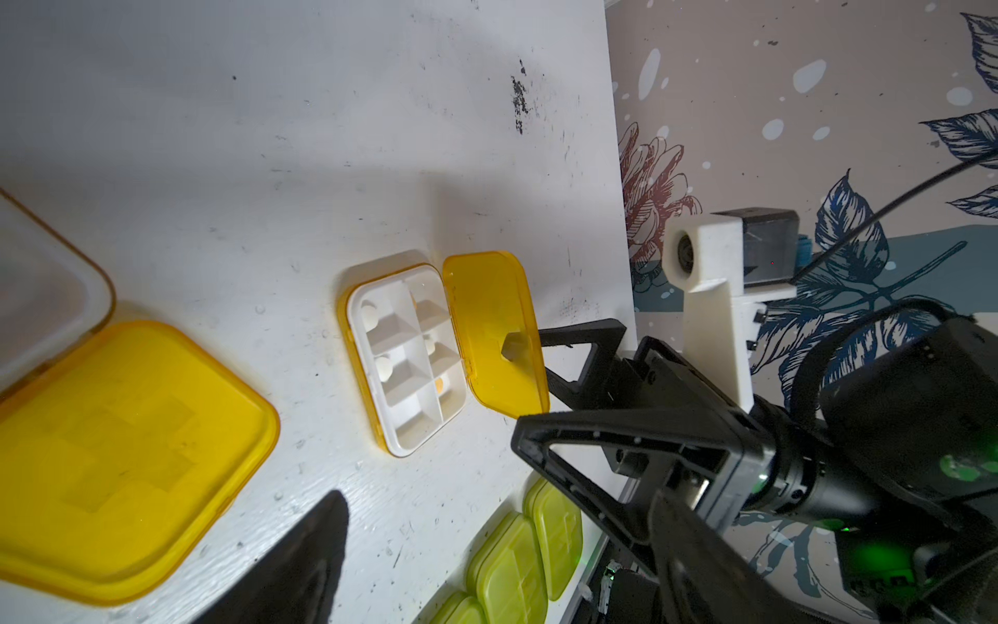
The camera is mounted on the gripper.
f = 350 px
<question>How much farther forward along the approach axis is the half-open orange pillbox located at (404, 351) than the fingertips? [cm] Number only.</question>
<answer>12.1</answer>
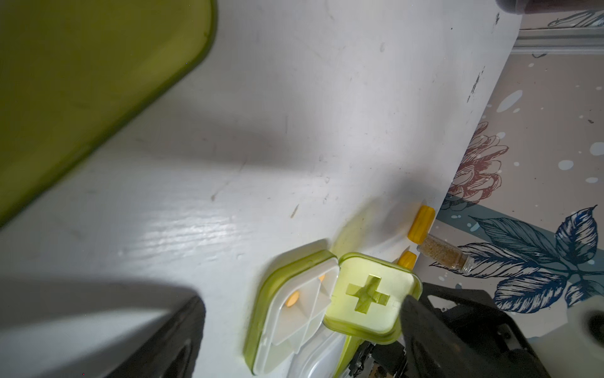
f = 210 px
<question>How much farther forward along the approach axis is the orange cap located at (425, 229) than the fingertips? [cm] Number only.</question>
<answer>25.5</answer>
